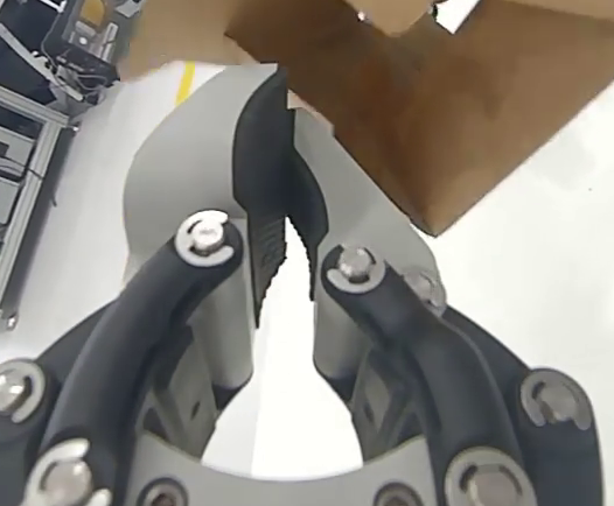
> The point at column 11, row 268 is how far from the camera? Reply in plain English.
I'd say 2.85 meters.
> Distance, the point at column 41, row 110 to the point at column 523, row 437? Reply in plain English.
About 3.39 meters apart.
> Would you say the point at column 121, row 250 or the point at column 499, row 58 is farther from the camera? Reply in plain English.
It's the point at column 121, row 250.
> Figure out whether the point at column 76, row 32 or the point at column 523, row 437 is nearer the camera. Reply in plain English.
Going with the point at column 523, row 437.
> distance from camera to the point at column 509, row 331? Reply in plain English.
Its depth is about 0.45 meters.
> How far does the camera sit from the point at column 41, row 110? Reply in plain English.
It's about 2.99 meters away.
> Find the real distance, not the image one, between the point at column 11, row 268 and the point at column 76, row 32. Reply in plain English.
Estimated: 1.28 meters.
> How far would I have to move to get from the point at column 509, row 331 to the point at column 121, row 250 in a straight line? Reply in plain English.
Just about 2.07 meters.
